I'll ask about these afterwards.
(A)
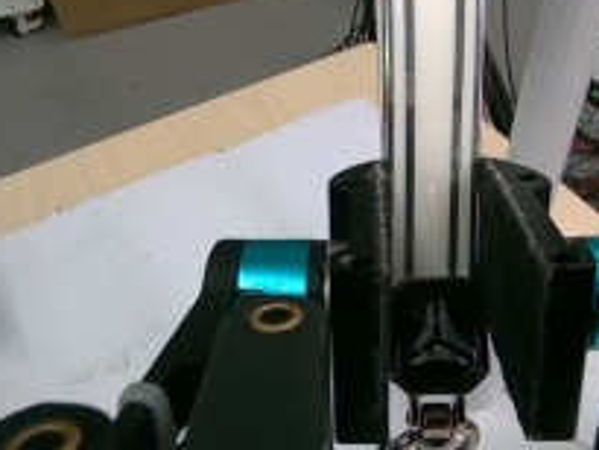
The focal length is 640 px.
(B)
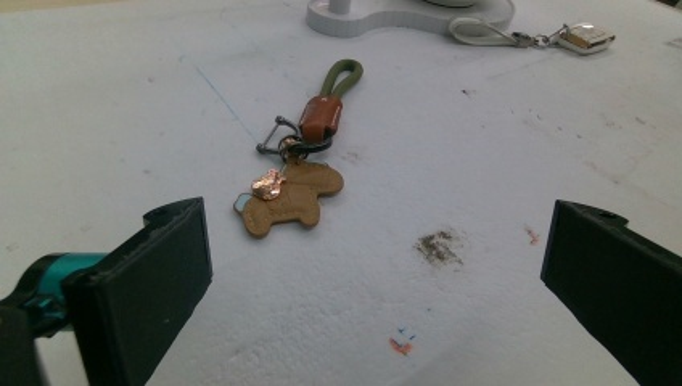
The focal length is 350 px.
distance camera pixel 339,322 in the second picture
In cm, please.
14.5 centimeters
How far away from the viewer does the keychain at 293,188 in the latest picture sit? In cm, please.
18.4 centimeters
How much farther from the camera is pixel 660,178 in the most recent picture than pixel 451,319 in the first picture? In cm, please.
13.0 centimeters
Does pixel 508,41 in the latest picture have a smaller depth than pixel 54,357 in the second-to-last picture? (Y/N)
Y
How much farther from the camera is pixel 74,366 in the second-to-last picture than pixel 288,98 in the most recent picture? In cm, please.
15.3 centimeters
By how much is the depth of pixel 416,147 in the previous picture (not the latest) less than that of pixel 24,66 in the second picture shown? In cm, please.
13.2 centimeters
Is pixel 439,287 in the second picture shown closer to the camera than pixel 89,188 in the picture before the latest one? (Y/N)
Y
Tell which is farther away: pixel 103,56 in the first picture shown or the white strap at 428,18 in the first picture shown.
pixel 103,56 in the first picture shown
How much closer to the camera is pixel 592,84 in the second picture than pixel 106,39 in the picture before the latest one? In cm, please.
154.9 centimeters
